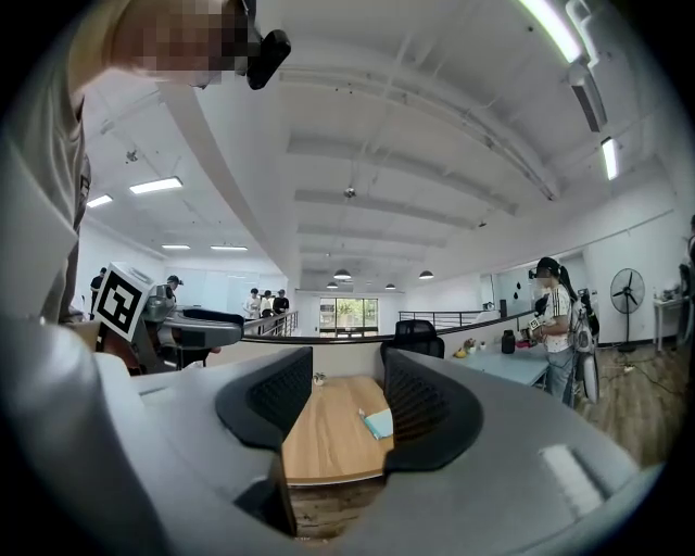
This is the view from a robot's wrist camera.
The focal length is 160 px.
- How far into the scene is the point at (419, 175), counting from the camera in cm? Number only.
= 257
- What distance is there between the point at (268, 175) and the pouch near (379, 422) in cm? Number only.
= 257
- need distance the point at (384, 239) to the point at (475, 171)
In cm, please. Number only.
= 334
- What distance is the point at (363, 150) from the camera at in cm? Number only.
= 221
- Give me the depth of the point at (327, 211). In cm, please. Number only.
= 420
